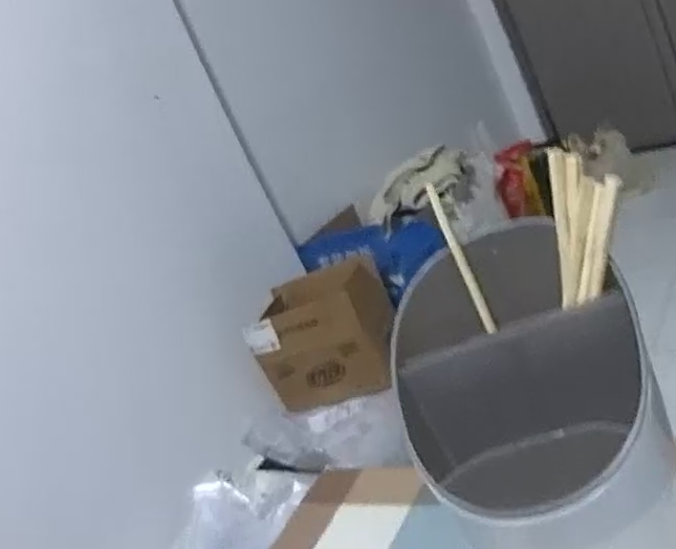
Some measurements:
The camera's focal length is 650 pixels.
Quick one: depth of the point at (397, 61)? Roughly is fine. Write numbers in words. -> One hundred ninety-eight centimetres.
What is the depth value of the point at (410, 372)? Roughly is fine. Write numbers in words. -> Twenty-eight centimetres.
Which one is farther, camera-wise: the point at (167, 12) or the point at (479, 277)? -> The point at (167, 12).
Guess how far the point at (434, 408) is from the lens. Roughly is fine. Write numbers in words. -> Twenty-eight centimetres.
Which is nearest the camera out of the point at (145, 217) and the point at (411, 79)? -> The point at (145, 217).
